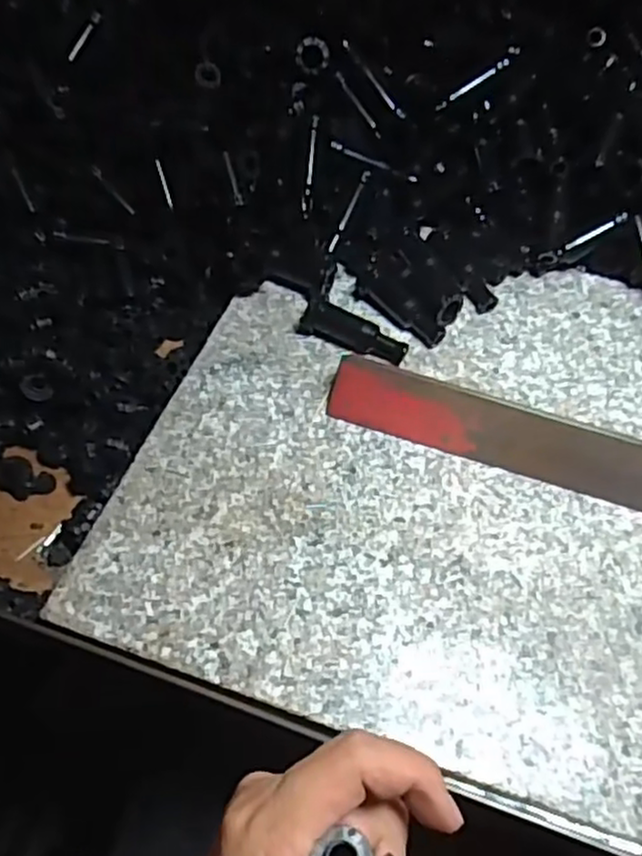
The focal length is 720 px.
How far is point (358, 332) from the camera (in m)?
0.427
